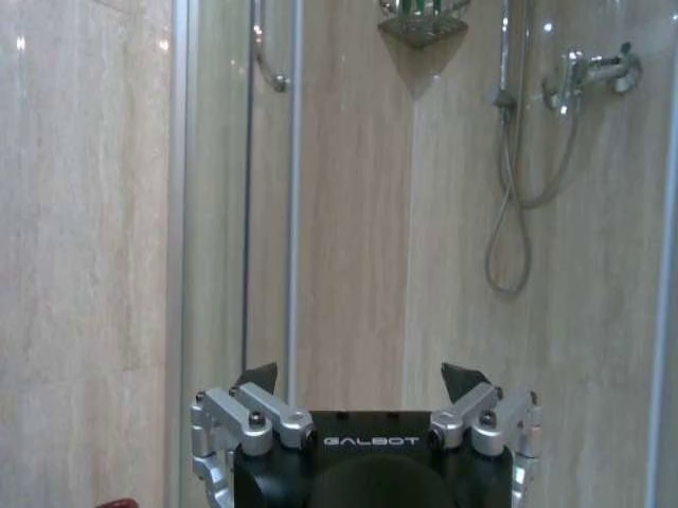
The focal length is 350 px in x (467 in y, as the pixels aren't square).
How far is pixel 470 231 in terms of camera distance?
116.4 centimetres

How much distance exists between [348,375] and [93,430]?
734mm

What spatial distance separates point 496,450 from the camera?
133mm

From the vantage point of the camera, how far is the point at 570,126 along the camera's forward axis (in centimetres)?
93.8

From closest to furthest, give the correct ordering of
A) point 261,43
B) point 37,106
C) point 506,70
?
point 261,43
point 37,106
point 506,70

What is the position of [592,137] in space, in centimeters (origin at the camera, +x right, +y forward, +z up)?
(64.4, 90.0, 23.8)

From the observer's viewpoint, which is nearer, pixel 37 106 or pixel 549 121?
pixel 37 106

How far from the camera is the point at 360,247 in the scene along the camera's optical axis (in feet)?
4.038

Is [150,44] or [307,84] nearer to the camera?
[150,44]

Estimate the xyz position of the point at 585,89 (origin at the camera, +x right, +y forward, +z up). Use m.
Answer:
(0.618, 0.890, 0.327)

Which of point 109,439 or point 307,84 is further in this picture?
point 307,84

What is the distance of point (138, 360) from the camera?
80.9 cm

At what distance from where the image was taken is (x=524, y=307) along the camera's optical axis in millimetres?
1028

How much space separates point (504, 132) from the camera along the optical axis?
1.061 metres

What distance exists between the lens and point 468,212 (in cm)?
117.2

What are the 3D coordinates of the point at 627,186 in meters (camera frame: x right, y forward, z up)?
(0.689, 0.844, 0.132)

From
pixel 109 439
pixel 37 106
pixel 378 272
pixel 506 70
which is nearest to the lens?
pixel 37 106

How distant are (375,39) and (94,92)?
866mm

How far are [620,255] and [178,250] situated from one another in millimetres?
1075

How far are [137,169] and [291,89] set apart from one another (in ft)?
1.594

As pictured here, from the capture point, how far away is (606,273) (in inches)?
34.50

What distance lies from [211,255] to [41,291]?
0.337m

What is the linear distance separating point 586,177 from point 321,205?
0.741 m
